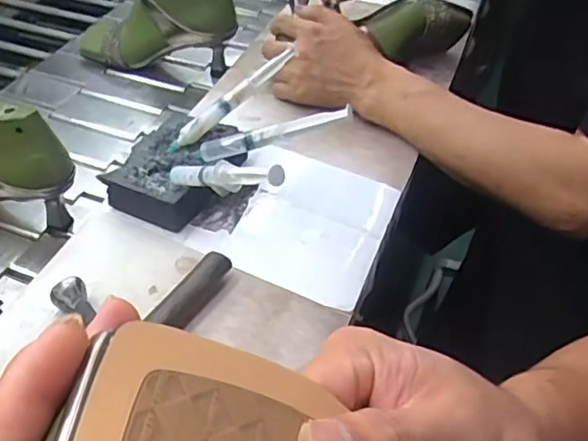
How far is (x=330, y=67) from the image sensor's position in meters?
0.666

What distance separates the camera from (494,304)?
0.812 meters

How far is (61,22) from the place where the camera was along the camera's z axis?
0.983m

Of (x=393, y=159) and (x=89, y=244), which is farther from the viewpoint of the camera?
(x=393, y=159)

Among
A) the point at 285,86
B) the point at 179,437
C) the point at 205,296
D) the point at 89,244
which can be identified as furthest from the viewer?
the point at 285,86

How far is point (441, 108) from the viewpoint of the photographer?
2.050ft

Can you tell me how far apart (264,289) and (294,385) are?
0.293 metres

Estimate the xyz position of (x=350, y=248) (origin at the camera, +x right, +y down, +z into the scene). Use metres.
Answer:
(0.049, 0.026, 0.534)

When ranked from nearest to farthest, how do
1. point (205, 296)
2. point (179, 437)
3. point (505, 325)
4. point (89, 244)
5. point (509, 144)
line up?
point (179, 437), point (205, 296), point (89, 244), point (509, 144), point (505, 325)

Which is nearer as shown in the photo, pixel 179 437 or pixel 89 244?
pixel 179 437

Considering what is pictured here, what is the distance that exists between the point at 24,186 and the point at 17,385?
0.450 meters

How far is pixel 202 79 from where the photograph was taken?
0.877 m

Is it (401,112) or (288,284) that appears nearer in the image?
(288,284)

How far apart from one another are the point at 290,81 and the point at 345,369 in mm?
512

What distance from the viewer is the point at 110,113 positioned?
77.9cm

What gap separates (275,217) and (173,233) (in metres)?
0.094

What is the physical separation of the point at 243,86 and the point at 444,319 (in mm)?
431

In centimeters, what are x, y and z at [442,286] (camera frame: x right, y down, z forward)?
(34.4, 15.7, 142.0)

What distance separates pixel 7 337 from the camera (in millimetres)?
431

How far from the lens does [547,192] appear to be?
22.62 inches

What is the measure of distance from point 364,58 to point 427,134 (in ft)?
0.364

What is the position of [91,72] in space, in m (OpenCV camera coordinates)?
(-0.286, -0.207, 0.839)

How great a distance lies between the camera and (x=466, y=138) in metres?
0.604
